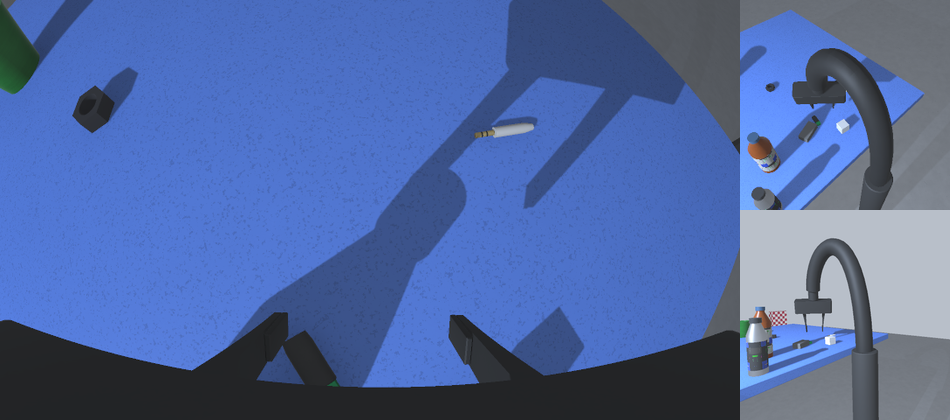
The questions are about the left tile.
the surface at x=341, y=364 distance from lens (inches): 7
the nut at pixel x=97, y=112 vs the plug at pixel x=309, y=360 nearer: plug
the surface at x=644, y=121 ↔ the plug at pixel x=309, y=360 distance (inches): 12
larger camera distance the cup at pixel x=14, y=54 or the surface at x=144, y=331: cup at pixel x=14, y=54
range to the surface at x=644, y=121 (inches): 9
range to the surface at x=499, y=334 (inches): 7
